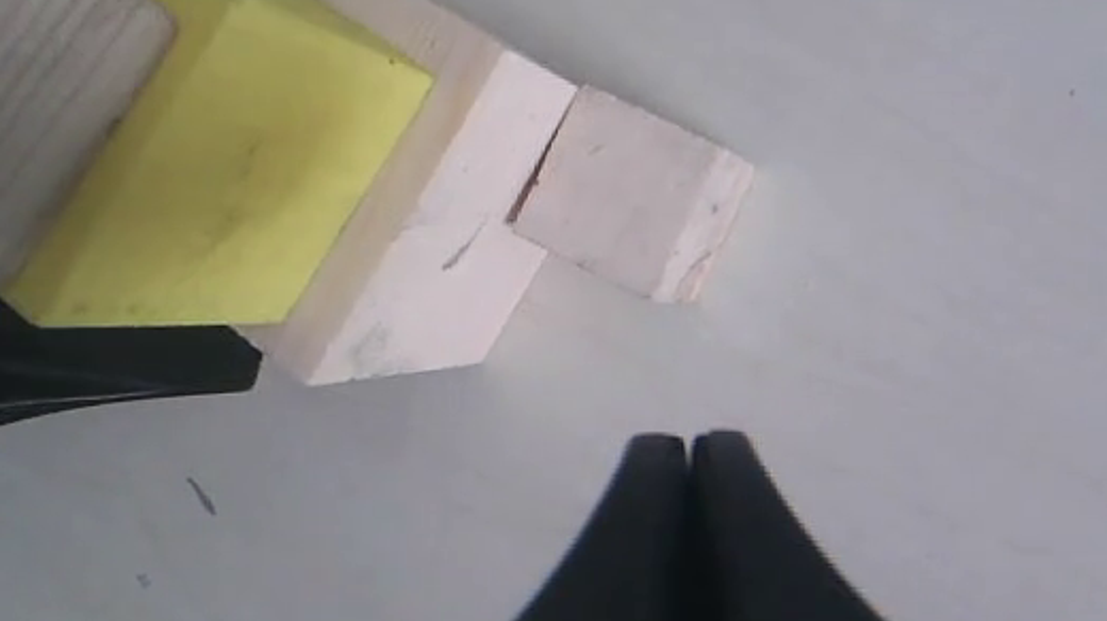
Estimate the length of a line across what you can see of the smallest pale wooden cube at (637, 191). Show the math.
Actual size ~ 3.8 cm
Edges: (597, 273), (671, 124)
Size in pixels = sqrt((671 - 597)**2 + (273 - 124)**2) = 166 px
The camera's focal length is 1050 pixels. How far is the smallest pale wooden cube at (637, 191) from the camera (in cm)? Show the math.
Distance from the camera = focal length * actual size / size in pixels = 1050 * 3.8 / 166 = 24.0 cm
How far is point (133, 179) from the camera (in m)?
0.155
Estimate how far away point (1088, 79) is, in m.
0.251
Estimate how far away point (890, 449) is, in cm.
25.8
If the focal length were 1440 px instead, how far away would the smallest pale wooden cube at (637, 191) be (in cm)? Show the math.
Distance from the camera = focal length * actual size / size in pixels = 1440 * 3.8 / 166 = 33.0 cm
